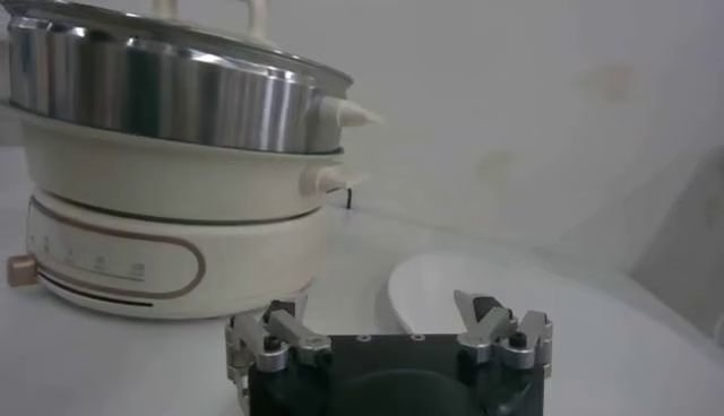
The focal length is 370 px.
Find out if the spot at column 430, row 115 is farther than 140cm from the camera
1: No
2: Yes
1
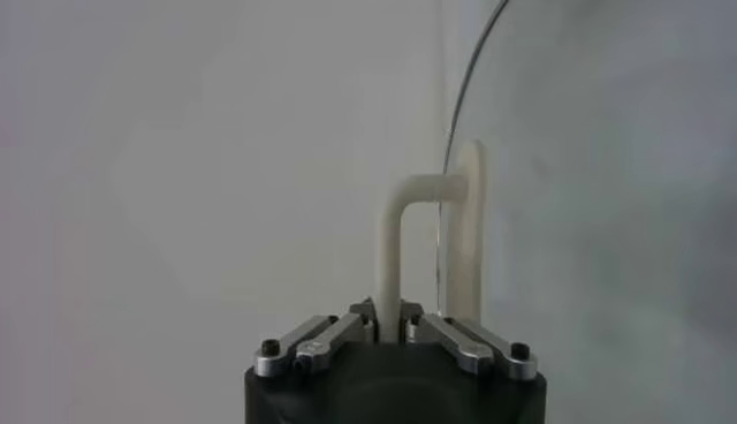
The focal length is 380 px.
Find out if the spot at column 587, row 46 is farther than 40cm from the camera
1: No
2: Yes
1
